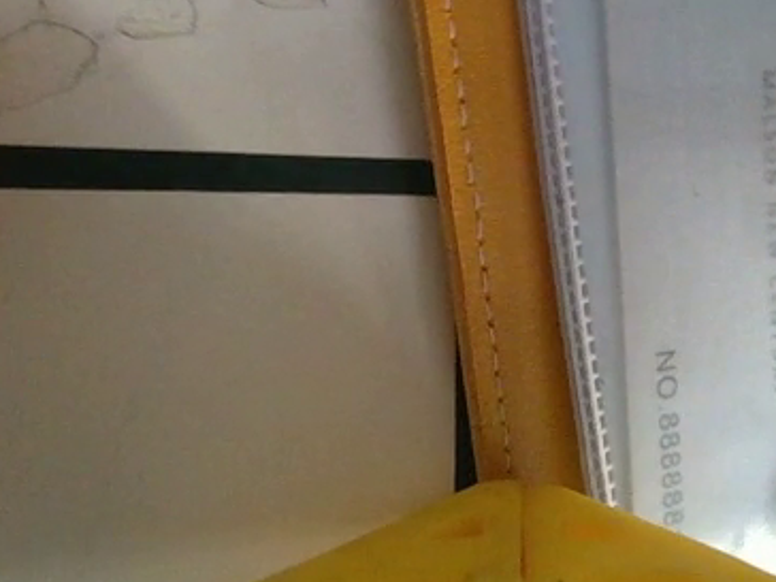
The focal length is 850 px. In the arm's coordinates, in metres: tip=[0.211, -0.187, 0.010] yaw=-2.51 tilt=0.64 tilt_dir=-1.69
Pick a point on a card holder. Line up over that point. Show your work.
Card holder: at (465, 133)
Spot straight below the gripper: (496, 516)
Error right in the image ~ -0.008 m
Error up in the image ~ 0.044 m
Image right, in the arm's axes = (cos(yaw), sin(yaw)) = (cos(-2.51), sin(-2.51)) = (-0.807, -0.590)
Image up, in the arm's axes = (-sin(yaw), cos(yaw)) = (0.590, -0.807)
Move = error right * image right + error up * image up = -0.008 * (-0.807, -0.590) + 0.044 * (0.590, -0.807) = (0.032, -0.031) m
New position = tip + move = (0.211, -0.187) + (0.032, -0.031) = (0.243, -0.218) m
Length of the move = sqrt(0.032**2 + (-0.031)**2) = 0.045 m
Lined up before moving (within 0.02 m)? 0.045 >= 0.02, so no
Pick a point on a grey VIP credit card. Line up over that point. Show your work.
Grey VIP credit card: at (762, 178)
Spot straight below the gripper: (496, 516)
Error right in the image ~ 0.030 m
Error up in the image ~ 0.040 m
Image right, in the arm's axes = (cos(yaw), sin(yaw)) = (cos(-2.51), sin(-2.51)) = (-0.807, -0.590)
Image up, in the arm's axes = (-sin(yaw), cos(yaw)) = (0.590, -0.807)
Move = error right * image right + error up * image up = 0.030 * (-0.807, -0.590) + 0.040 * (0.590, -0.807) = (-0.001, -0.050) m
New position = tip + move = (0.211, -0.187) + (-0.001, -0.050) = (0.210, -0.237) m
Length of the move = sqrt((-0.001)**2 + (-0.050)**2) = 0.050 m
Lined up before moving (within 0.02 m)? 0.050 >= 0.02, so no
